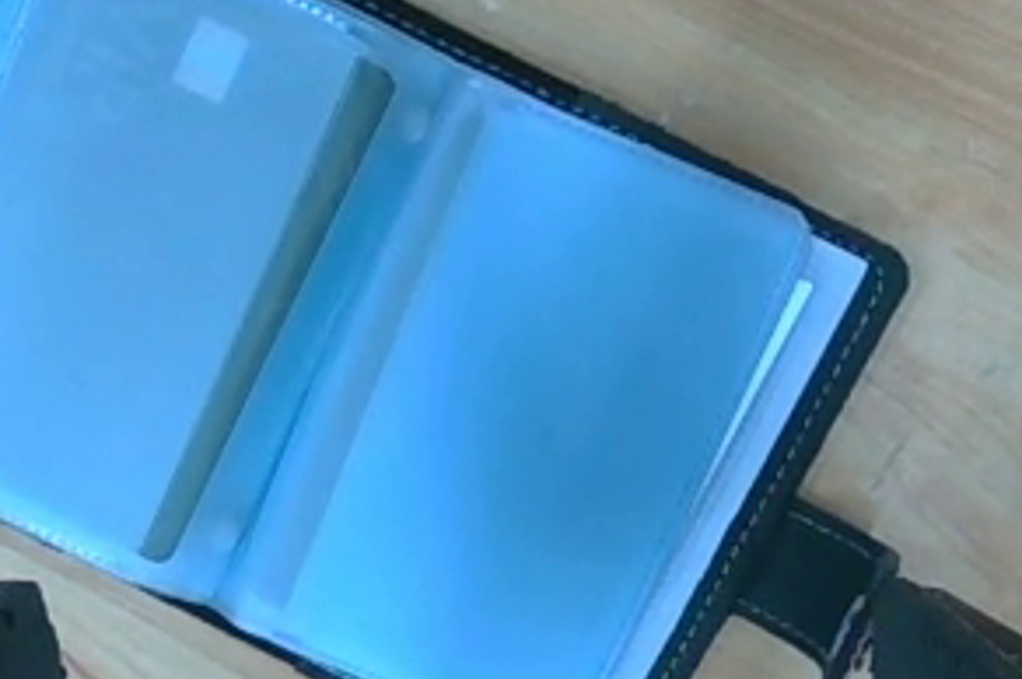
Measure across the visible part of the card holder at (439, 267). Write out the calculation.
Physical size ≈ 9.9 cm
Edges: (231, 623), (516, 61)
Apparent size = √((516 − 231)² + (623 − 61)²) = 630 px
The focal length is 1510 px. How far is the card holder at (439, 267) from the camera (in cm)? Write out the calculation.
Depth = focal length × physical size ÷ apparent size = 1510 × 9.9 ÷ 630 = 23.7 cm
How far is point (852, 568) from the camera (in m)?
0.238
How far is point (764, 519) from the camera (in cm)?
23.6
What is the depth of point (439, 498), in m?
0.237
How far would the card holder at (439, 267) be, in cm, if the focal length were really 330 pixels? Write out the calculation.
Depth = focal length × physical size ÷ apparent size = 330 × 9.9 ÷ 630 = 5.2 cm
